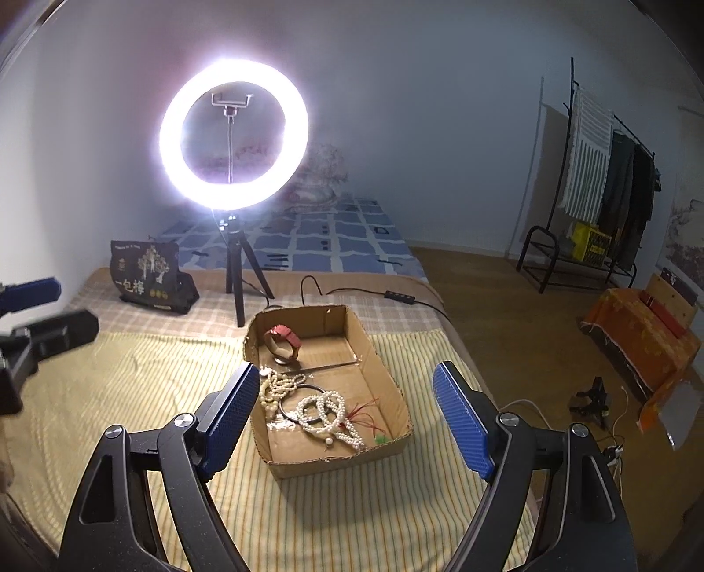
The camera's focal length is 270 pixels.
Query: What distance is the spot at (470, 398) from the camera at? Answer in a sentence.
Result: Looking through the camera, the spot at (470, 398) is about 8.9 cm away.
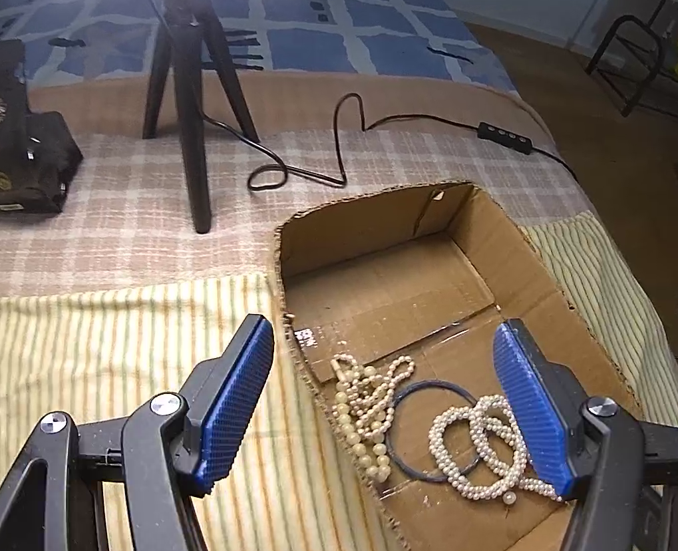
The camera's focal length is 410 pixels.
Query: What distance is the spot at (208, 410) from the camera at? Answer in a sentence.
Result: Looking through the camera, the spot at (208, 410) is about 8.1 cm away.
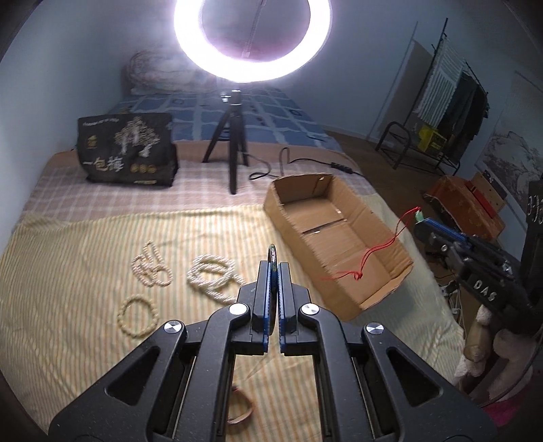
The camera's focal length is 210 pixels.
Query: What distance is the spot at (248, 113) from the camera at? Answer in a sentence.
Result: Looking through the camera, the spot at (248, 113) is about 80.8 cm away.
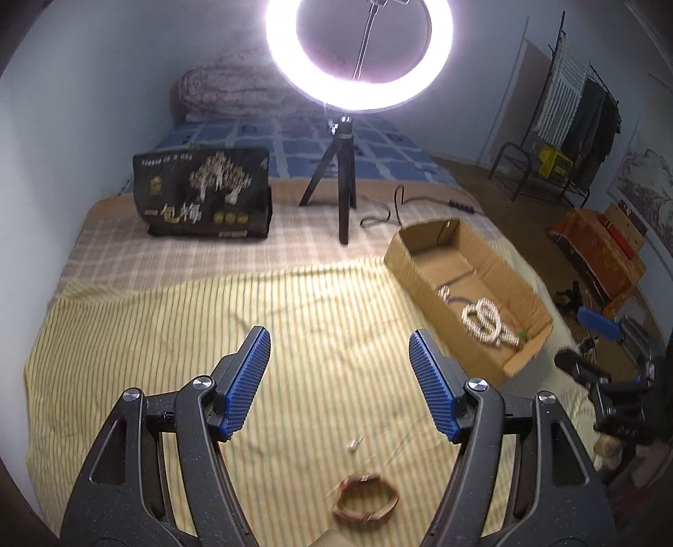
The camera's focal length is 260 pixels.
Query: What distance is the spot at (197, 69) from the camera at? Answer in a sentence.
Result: Looking through the camera, the spot at (197, 69) is about 67.0 cm away.
